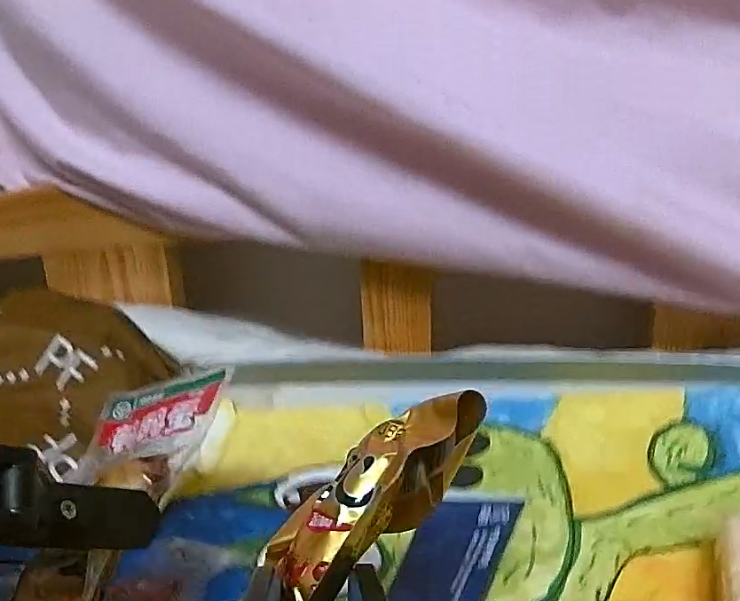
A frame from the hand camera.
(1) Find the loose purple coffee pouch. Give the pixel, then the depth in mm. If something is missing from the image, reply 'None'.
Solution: None
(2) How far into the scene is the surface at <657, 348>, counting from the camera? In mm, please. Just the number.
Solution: 394
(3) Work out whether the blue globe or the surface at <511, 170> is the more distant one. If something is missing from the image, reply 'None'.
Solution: None
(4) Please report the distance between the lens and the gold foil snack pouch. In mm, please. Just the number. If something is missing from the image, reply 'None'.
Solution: 137
